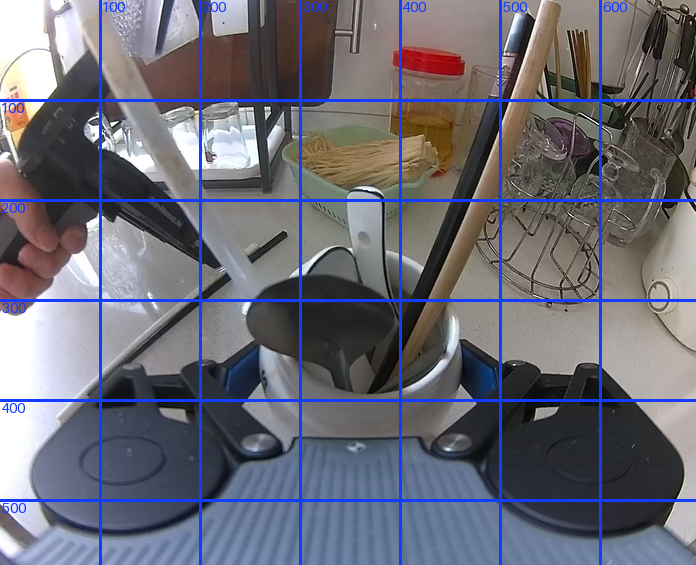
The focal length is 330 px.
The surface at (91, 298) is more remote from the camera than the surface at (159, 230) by 8.4 cm.
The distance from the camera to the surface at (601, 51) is 30.6 cm.
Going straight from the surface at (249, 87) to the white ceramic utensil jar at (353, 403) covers 41.0 cm.
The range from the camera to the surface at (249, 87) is 35.9 cm.
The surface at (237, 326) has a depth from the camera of 25.4 cm.
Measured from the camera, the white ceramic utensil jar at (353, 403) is 9.3 cm away.
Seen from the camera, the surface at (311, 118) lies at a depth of 47.1 cm.
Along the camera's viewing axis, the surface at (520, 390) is 7.0 cm out.
